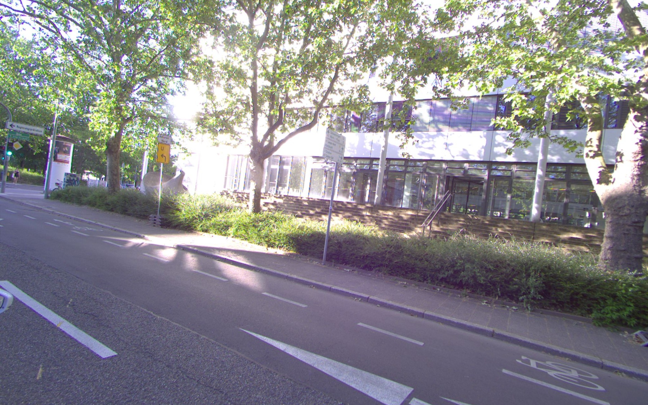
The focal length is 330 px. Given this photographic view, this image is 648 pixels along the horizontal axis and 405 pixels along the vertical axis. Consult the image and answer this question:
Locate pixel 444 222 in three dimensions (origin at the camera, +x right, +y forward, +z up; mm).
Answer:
(5474, 15354, -498)

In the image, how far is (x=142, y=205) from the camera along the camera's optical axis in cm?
1439

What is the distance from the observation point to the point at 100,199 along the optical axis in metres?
16.4

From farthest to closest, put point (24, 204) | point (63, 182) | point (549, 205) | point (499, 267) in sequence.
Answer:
1. point (549, 205)
2. point (63, 182)
3. point (24, 204)
4. point (499, 267)

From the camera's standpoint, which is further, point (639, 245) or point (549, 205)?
point (549, 205)

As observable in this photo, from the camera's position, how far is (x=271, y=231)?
11.0 meters

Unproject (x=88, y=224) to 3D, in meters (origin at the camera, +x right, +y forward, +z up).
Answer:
(-8.93, 12.55, -0.49)

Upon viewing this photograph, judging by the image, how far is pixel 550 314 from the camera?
6.61 meters

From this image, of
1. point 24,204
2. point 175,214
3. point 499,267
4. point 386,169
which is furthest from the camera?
point 386,169

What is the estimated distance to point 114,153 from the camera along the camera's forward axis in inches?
668

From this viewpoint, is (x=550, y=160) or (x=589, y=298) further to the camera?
(x=550, y=160)

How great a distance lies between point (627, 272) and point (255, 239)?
30.0ft

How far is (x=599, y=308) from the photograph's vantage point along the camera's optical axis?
6298 mm

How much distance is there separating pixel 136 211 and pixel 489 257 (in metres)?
13.9

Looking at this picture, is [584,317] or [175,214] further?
[175,214]

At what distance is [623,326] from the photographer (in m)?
6.10

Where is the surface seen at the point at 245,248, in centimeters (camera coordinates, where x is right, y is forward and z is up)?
(-249, 1042, -111)

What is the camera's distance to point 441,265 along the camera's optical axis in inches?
312

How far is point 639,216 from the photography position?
6499 millimetres

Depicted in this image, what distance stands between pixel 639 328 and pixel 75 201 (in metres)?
22.3

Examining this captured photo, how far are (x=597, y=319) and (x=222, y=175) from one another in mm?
29117

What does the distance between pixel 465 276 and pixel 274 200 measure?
15.1m

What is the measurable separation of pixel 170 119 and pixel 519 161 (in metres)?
19.4
